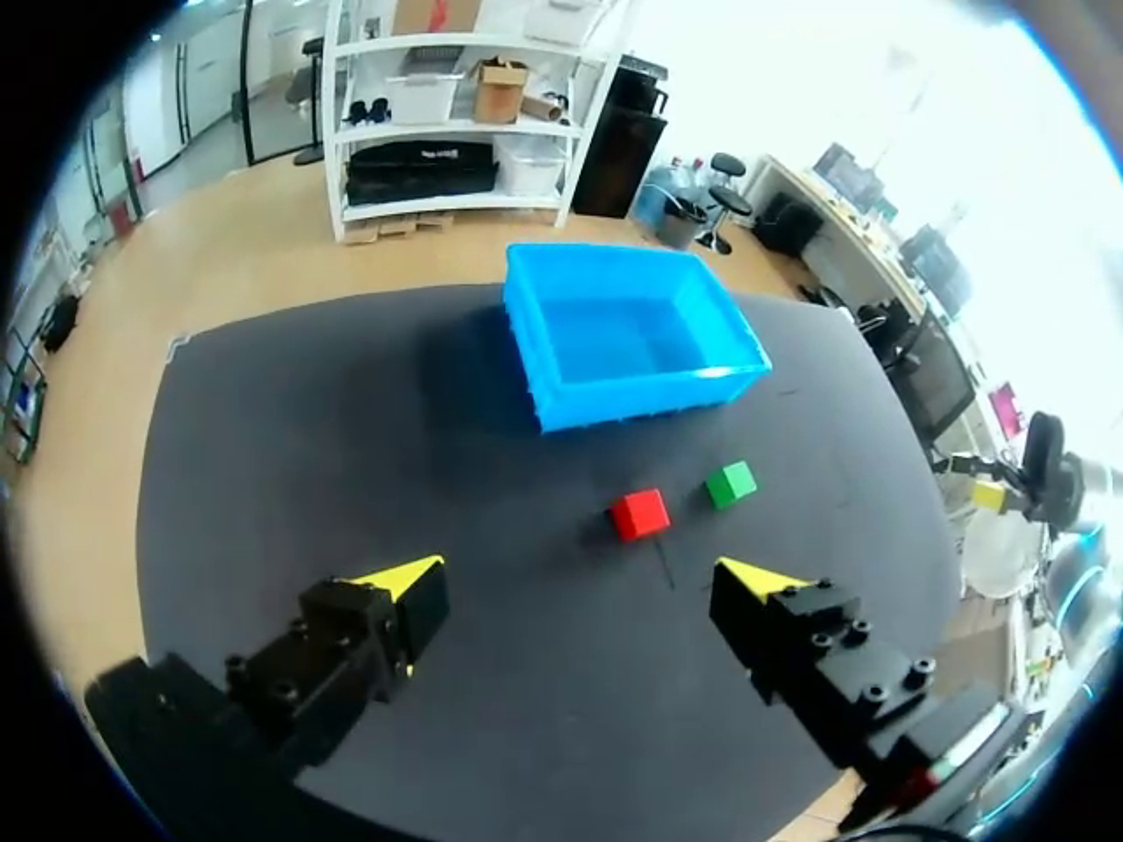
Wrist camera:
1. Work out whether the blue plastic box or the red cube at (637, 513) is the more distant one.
blue plastic box
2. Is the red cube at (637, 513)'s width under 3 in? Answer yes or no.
Yes
